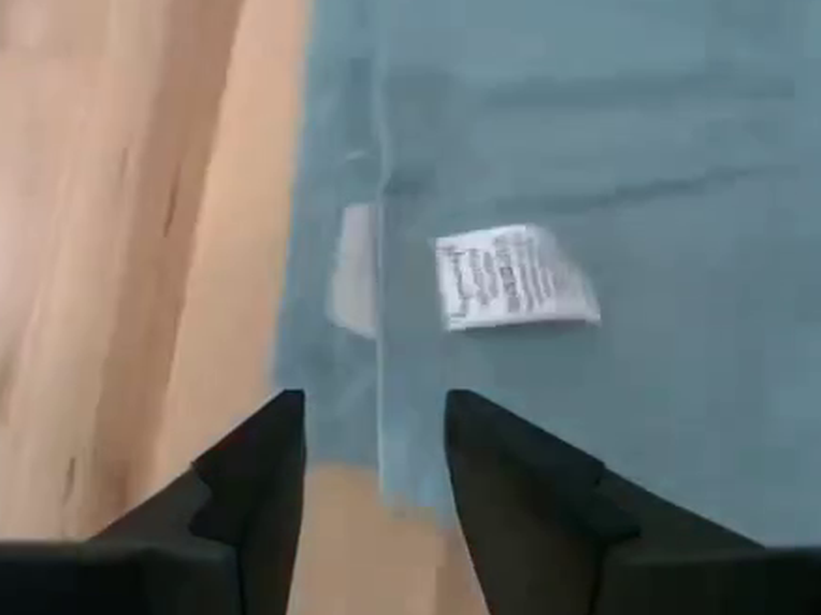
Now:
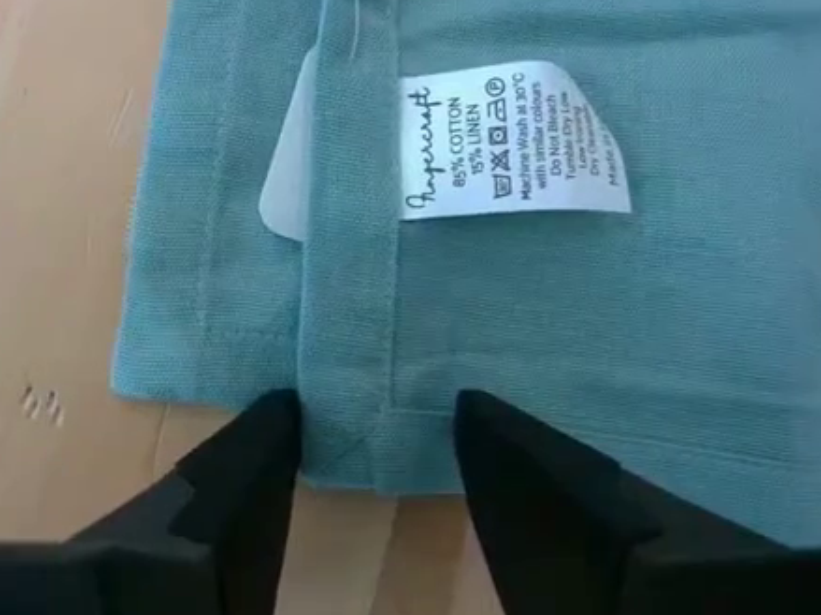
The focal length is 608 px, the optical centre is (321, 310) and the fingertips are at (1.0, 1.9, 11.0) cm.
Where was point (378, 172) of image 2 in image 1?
[426, 297]
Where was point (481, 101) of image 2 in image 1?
[492, 251]
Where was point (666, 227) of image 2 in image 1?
[624, 331]
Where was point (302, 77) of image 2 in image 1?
[369, 238]
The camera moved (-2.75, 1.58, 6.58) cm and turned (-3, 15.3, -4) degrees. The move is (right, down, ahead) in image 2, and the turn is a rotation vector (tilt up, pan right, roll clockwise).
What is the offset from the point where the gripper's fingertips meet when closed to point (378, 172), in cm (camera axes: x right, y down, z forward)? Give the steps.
Same point in image 1: (426, 297)
Lens distortion: small
Without the rotation = (426, 297) rotated by (3, -15.3, 4) degrees = (264, 267)
Shift in x = 264 − 378 = -114 px
Pixels from centre = 264 − 321 = -57 px
Depth = (focal length × move right − pixels from centre × move ahead) ÷ shift = (608 × (-2.75) − (-57) × 6.58) ÷ (-114) = (-1672 − (-375.06)) ÷ (-114) = -1296.94 ÷ (-114) = 11.4 cm
Right of the camera = (x − centre x) × depth ÷ focal length = (378 − 321) × 11.4 ÷ 608 = 1.1 cm
Down from the camera = (y − centre y) × depth ÷ focal length = (172 − 310) × 11.4 ÷ 608 = -2.6 cm
From the fingertips = (right, down, depth) − fingertips = (1.1, -2.6, 11.4) − (1.0, 1.9, 11.0) = (0.1, -4.5, 0.4) cm
Is that point where the fingertips would close? no
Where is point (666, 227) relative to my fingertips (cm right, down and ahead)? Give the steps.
Same point in image 1: (624, 331)
Lens distortion: small
Without the rotation = (624, 331) rotated by (3, -15.3, 4) degrees = (440, 312)
Shift in x = 440 − 666 = -226 px
Pixels from centre = 440 − 321 = 119 px
Depth = (focal length × move right − pixels from centre × move ahead) ÷ shift = (608 × (-2.75) − 119 × 6.58) ÷ (-226) = (-1672 − 783.02) ÷ (-226) = -2455.02 ÷ (-226) = 10.9 cm
Right of the camera = (x − centre x) × depth ÷ focal length = (666 − 321) × 10.9 ÷ 608 = 6.2 cm
Down from the camera = (y − centre y) × depth ÷ focal length = (227 − 310) × 10.9 ÷ 608 = -1.5 cm
From the fingertips = (right, down, depth) − fingertips = (6.2, -1.5, 10.9) − (1.0, 1.9, 11.0) = (5.2, -3.4, -0.1) cm
Is that point where the fingertips would close? no
